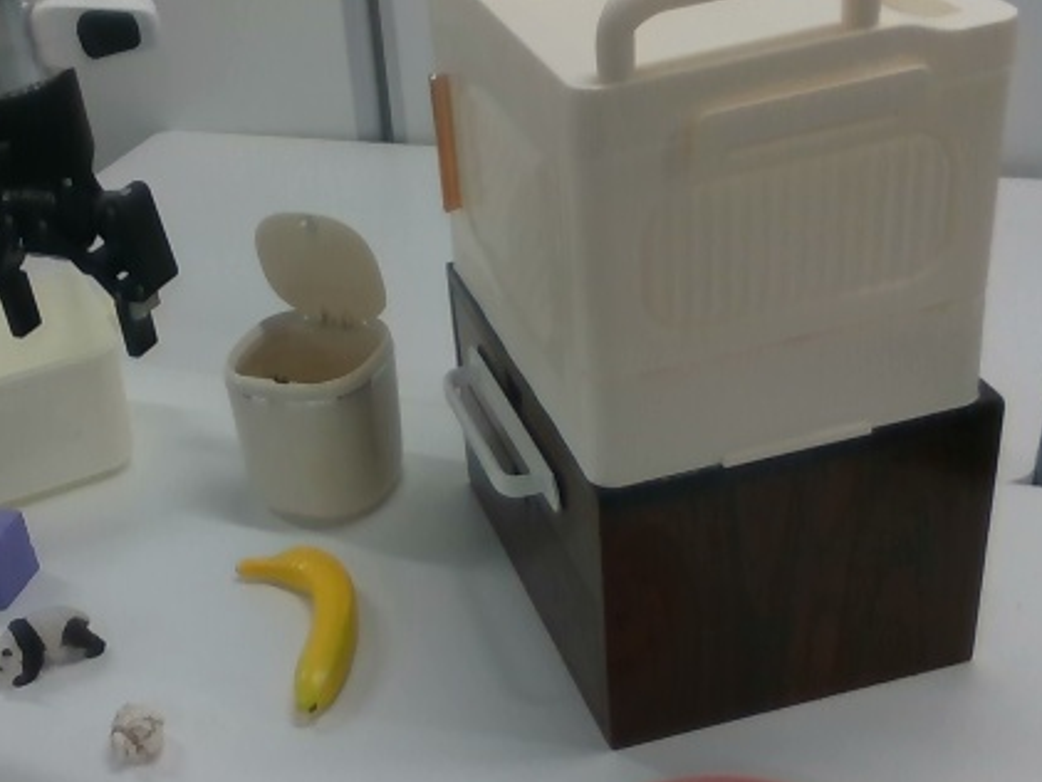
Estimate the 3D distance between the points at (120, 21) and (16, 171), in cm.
9.8
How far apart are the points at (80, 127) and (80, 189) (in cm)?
3.3
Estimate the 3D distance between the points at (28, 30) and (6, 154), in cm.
6.8
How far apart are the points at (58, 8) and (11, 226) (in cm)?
13.5
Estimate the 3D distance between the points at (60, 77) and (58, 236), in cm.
8.6
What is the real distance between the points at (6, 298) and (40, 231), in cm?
7.7
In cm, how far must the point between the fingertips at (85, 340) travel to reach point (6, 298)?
5.4
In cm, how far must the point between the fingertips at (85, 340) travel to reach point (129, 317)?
5.6
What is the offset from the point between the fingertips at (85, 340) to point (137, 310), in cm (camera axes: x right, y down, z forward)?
3.8, -1.3, -4.9
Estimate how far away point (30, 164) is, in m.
0.81
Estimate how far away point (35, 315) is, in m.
0.93
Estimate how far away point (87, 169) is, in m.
0.83
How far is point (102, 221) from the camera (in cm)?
86.3
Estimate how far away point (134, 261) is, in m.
0.83
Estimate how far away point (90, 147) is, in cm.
83.6
